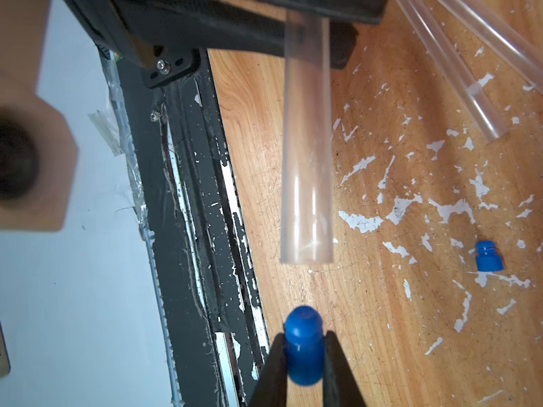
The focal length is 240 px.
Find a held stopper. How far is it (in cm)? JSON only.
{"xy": [303, 347], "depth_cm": 7.8}
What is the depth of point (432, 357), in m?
0.201
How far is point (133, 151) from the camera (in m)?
0.280
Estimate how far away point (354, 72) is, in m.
0.216
